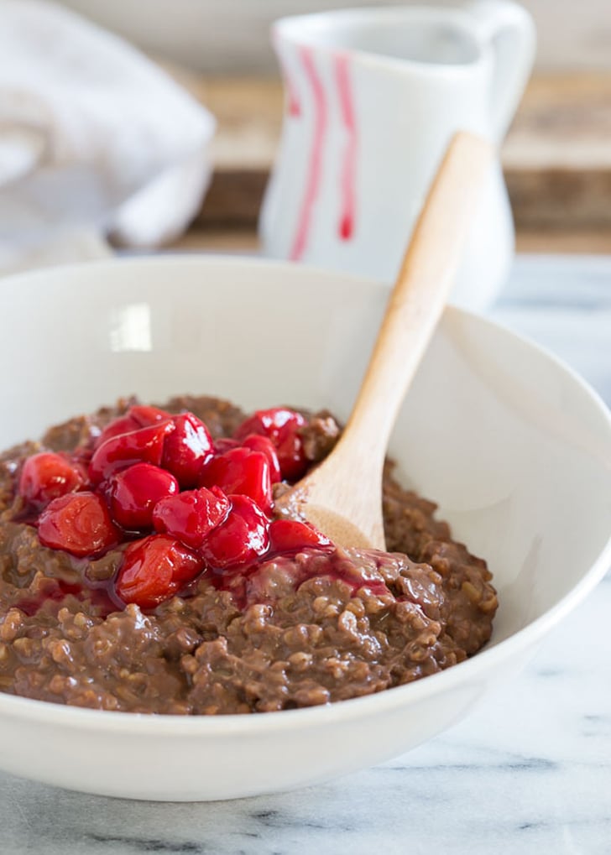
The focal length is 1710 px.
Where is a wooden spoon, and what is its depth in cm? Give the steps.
Pixel: (396, 355)
Edges: (328, 536), (475, 136)
Size in the image = sqrt((475 - 328)**2 + (536 - 136)**2) = 426 px
Physical size ~ 11.5 cm
Depth = focal length * physical size / size in the image = 1710 * 11.5 / 426 = 46.2 cm
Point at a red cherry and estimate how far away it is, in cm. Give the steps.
Pixel: (155, 570)
Edges: (116, 590), (191, 552)
Size in the image = sqrt((191 - 116)**2 + (590 - 552)**2) = 84 px
Physical size ~ 1.9 cm
Depth = focal length * physical size / size in the image = 1710 * 1.9 / 84 = 38.7 cm
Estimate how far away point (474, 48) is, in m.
0.562
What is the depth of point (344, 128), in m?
0.554
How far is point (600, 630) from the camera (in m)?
0.441
